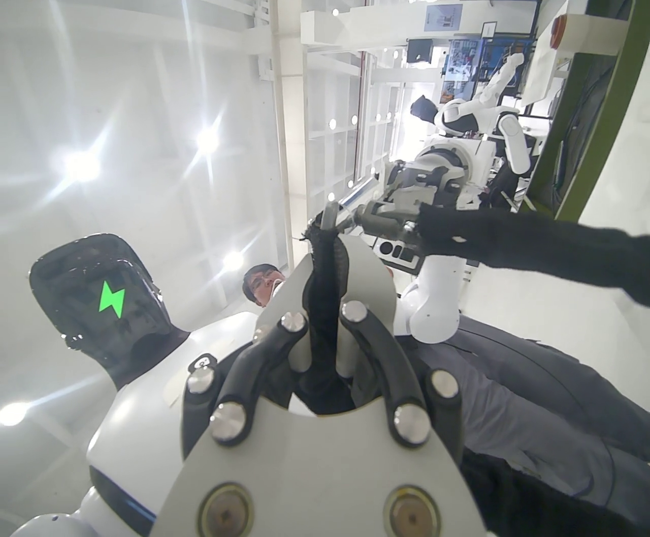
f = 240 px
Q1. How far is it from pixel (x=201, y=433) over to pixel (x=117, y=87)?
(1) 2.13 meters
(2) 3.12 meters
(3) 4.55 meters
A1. (3)

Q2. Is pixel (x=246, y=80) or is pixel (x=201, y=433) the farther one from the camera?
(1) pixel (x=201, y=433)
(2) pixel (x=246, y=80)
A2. (2)

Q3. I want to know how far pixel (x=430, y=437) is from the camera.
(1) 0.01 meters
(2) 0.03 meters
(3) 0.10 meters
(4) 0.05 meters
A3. (4)

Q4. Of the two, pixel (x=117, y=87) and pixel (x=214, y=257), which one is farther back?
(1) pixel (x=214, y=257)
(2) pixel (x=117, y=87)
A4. (1)

